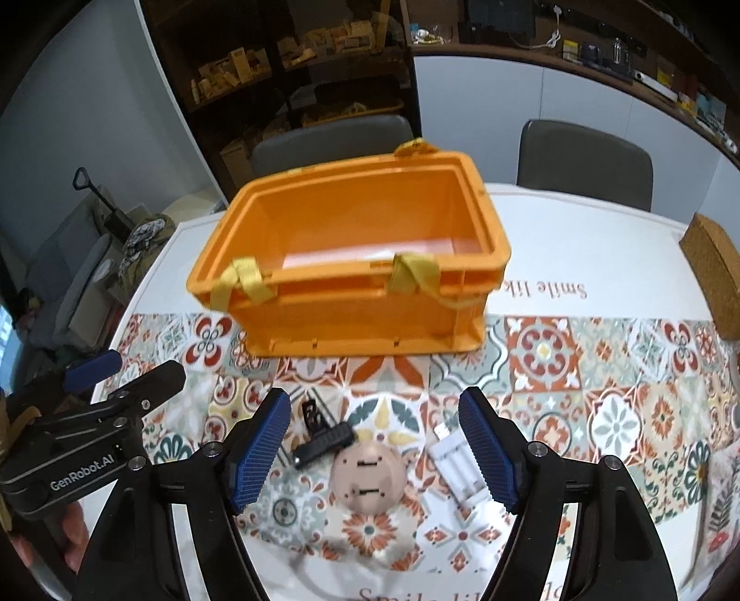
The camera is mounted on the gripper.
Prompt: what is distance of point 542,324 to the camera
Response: 12.3 inches

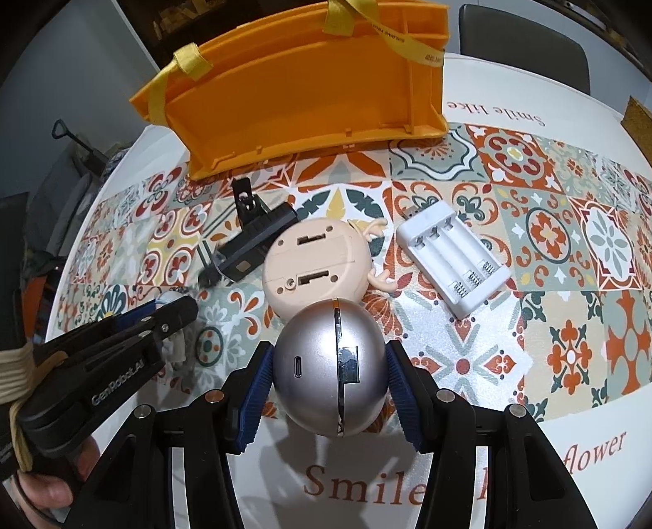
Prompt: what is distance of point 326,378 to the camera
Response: 3.7 inches

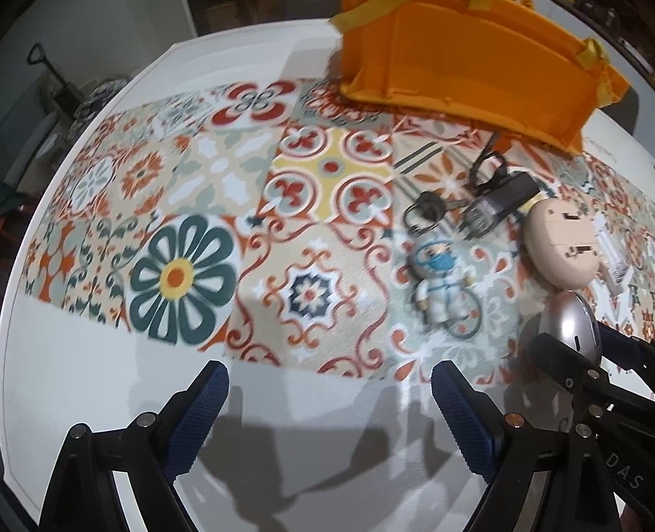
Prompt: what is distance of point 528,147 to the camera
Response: 8.5 inches

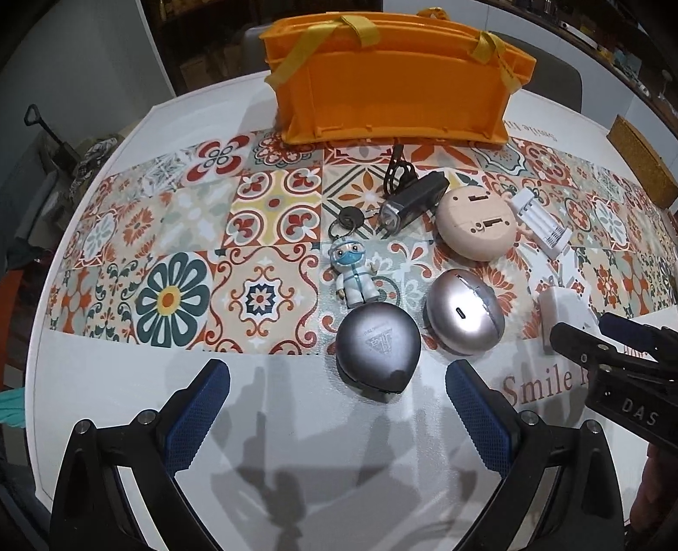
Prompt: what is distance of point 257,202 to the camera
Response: 9.8 inches

